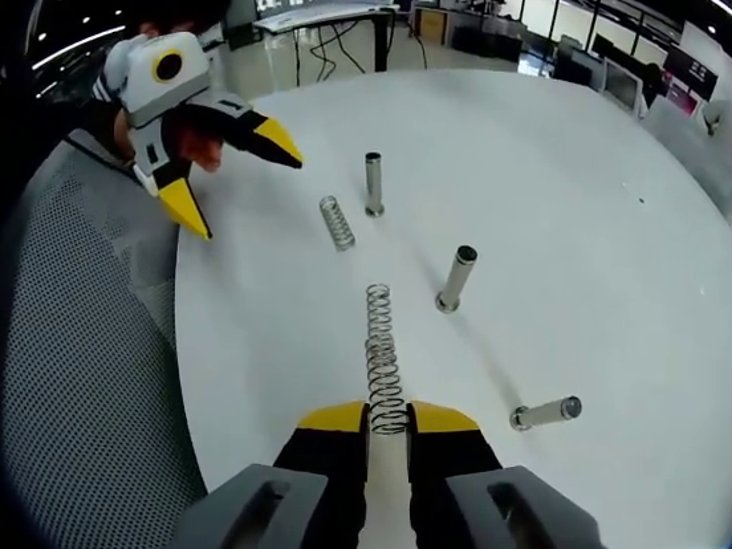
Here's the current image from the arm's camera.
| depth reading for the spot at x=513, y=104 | 41 cm |
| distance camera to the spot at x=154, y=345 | 19 cm |
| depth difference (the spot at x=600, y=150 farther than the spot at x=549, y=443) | 21 cm |
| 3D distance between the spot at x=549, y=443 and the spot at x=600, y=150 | 51 cm |
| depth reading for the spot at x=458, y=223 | 23 cm |
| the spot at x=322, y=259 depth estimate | 22 cm |
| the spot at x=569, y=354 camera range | 16 cm |
